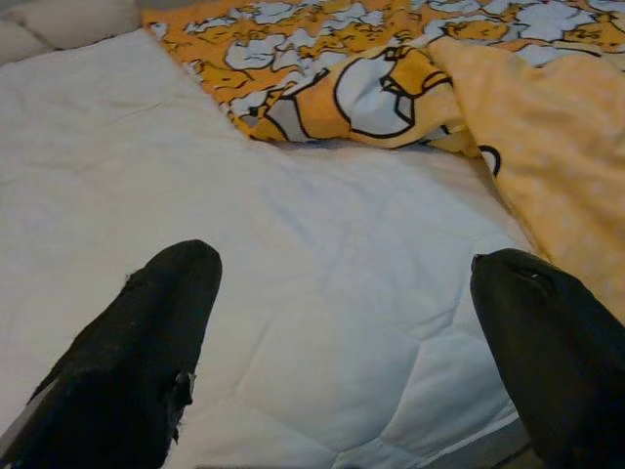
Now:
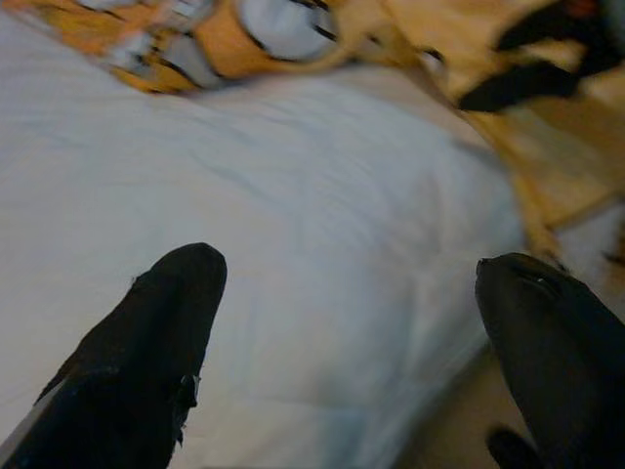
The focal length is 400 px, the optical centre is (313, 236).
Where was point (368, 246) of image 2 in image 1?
[381, 305]
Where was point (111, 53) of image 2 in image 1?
[234, 102]
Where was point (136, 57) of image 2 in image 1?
[249, 108]
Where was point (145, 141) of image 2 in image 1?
[233, 173]
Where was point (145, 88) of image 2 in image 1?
[246, 133]
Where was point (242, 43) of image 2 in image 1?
[331, 112]
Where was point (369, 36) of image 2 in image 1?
[441, 127]
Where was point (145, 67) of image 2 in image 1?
[251, 117]
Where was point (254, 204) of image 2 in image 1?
[296, 244]
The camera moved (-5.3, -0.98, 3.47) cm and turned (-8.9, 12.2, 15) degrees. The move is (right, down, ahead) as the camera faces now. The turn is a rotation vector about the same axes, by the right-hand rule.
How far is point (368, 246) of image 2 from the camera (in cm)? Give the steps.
Same point in image 1: (381, 305)
Lens distortion: small
Without the rotation = (381, 305) rotated by (8.9, -12.2, -15) degrees = (303, 234)
Shift in x = 303 - 368 = -65 px
Pixels from centre = 303 - 313 = -10 px
Depth = (focal length × move right - pixels from centre × move ahead) / shift = (400 × (-5.3) - (-10) × 3.47) / (-65) = (-2120 - (-34.7)) / (-65) = -2085.3 / (-65) = 32.1 cm
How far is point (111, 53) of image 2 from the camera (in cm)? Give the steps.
Same point in image 1: (234, 102)
Lens distortion: small
Without the rotation = (234, 102) rotated by (8.9, -12.2, -15) degrees = (85, 56)
Shift in x = 85 - 111 = -26 px
Pixels from centre = 85 - 313 = -228 px
Depth = (focal length × move right - pixels from centre × move ahead) / shift = (400 × (-5.3) - (-228) × 3.47) / (-26) = (-2120 - (-791.16)) / (-26) = -1328.84 / (-26) = 51.1 cm
